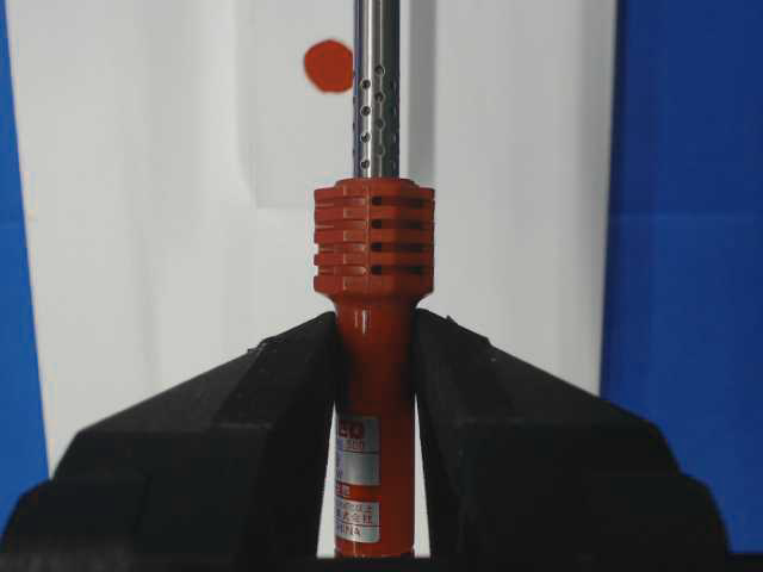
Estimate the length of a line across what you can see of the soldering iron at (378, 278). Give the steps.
Real size ≈ 2.3 cm
Endpoints: (314, 278), (432, 278)
Apparent size = 432 - 314 = 118 px
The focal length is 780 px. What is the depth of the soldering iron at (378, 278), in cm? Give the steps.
Distance from the camera = focal length · real size / apparent size = 780 · 2.3 / 118 = 15.2 cm
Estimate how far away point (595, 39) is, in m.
0.30
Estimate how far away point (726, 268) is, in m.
0.33
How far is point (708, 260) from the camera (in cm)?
32.6
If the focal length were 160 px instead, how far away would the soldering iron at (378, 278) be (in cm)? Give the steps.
Distance from the camera = focal length · real size / apparent size = 160 · 2.3 / 118 = 3.1 cm
